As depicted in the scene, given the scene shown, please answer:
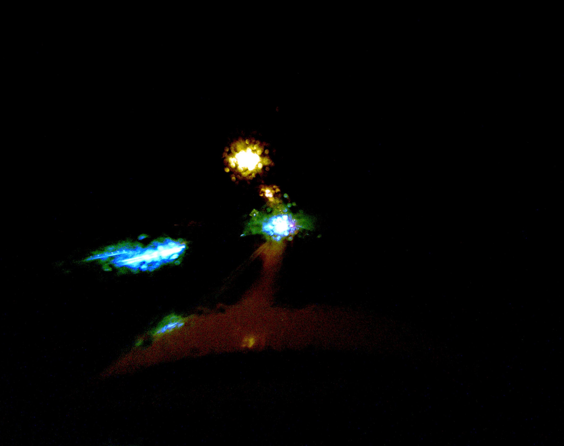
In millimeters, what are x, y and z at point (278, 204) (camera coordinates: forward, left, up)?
(38544, 1430, 3184)

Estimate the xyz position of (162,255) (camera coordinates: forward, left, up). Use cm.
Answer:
(556, 325, -88)

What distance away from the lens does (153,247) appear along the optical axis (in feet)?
18.2

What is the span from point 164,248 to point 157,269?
54 centimetres

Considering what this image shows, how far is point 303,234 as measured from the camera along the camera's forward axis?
26.1 metres

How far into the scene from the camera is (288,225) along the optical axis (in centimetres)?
3738

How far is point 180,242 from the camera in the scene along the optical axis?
5.87 metres

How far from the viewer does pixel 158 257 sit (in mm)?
5557

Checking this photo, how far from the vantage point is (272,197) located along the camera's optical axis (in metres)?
27.6

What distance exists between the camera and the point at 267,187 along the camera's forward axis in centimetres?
2105

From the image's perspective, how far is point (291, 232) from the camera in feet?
122

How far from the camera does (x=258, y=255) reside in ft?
33.0

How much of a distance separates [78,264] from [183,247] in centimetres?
386

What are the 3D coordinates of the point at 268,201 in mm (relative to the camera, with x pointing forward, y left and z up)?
(36568, 3059, 3431)
